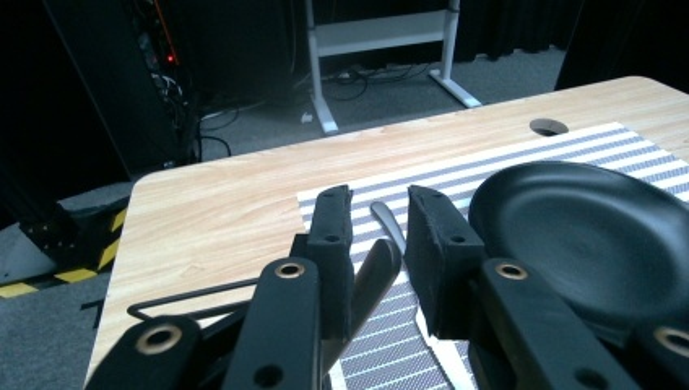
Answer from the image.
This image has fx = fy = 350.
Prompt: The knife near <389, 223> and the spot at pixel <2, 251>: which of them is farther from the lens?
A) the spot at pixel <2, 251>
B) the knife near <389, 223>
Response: A

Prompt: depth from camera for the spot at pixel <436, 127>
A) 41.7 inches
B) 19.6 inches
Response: B

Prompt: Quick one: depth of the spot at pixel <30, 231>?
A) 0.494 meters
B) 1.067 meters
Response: B

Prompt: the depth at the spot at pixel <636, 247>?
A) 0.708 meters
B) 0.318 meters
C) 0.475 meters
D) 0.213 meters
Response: B

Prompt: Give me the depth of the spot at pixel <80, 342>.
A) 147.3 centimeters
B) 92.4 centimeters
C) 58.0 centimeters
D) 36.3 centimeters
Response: B

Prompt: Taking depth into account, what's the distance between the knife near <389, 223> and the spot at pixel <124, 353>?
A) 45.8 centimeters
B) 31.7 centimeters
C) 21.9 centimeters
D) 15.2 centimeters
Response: B

